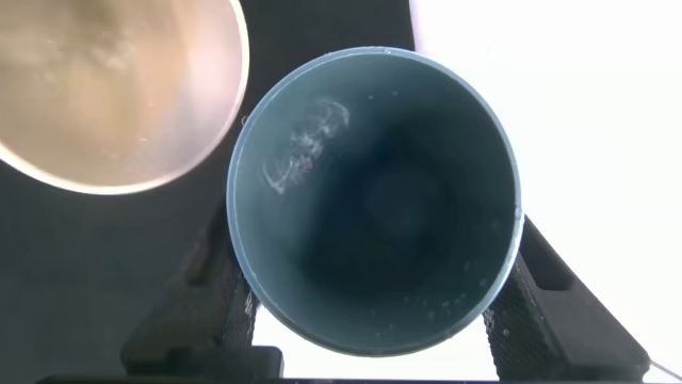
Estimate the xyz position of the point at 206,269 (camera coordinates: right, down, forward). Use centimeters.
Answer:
(-3.2, 1.8, 8.4)

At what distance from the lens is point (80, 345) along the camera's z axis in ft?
0.801

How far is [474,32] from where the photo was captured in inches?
15.26

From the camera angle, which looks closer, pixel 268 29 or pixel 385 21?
pixel 268 29

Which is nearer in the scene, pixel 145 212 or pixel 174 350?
pixel 174 350

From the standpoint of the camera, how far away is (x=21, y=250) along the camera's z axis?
0.615 ft

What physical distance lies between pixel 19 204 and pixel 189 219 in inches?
4.17

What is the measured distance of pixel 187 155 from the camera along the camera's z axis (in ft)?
0.422

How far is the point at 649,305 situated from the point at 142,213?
0.457 m

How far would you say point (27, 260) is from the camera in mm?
192

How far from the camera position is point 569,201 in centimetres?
35.5

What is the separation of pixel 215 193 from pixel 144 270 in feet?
0.254

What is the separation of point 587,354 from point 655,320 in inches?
15.06

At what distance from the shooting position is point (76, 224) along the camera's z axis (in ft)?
0.669

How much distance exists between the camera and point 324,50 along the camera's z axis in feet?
1.003

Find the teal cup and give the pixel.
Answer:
(372, 203)

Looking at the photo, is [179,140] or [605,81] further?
[605,81]

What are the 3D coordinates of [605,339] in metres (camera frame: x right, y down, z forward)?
(0.053, 0.028, 0.068)
